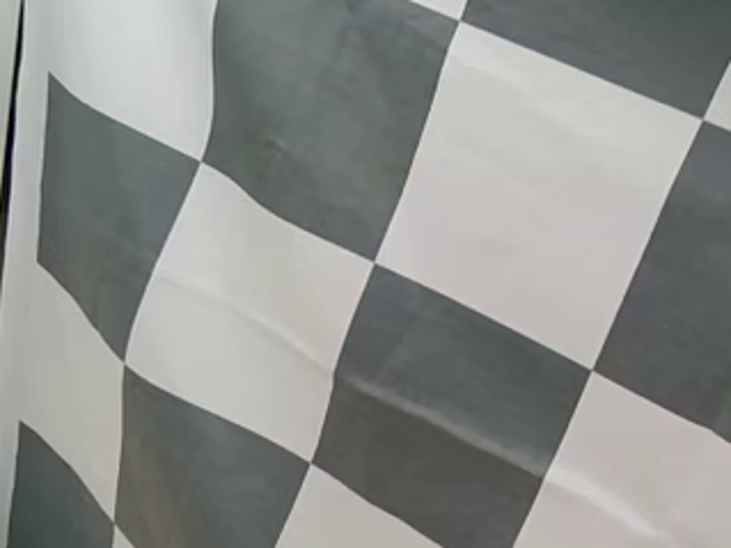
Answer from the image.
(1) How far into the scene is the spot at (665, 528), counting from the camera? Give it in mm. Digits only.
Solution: 489
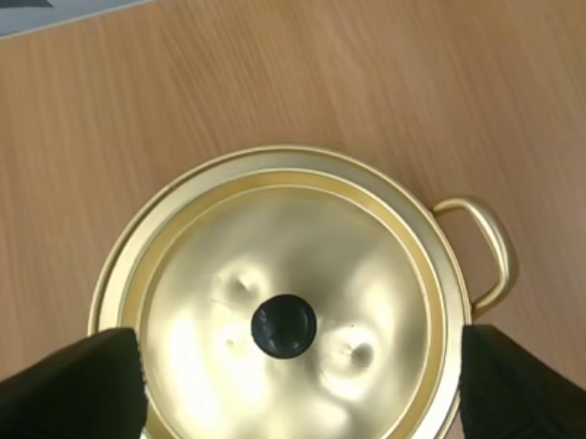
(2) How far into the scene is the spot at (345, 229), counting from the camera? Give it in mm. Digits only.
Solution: 279
